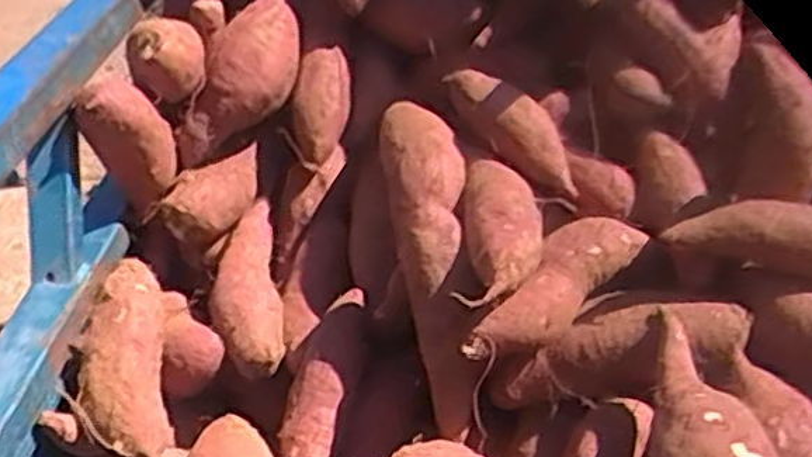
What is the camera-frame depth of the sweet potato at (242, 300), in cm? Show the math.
Opposite edges: (247, 210), (270, 377)
Actual size parallel to the image plane ~ 12.4 cm
Size in pixels = sqrt((270 - 247)**2 + (377 - 210)**2) = 169 px
Focal length ~ 900 px
Depth = focal length * actual size / size in pixels = 900 * 12.4 / 169 = 66.0 cm
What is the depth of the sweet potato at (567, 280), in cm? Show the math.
Opposite edges: (476, 360), (619, 221)
Actual size parallel to the image plane ~ 13.1 cm
Size in pixels = sqrt((619 - 476)**2 + (360 - 221)**2) = 199 px
Depth = focal length * actual size / size in pixels = 900 * 13.1 / 199 = 59.2 cm
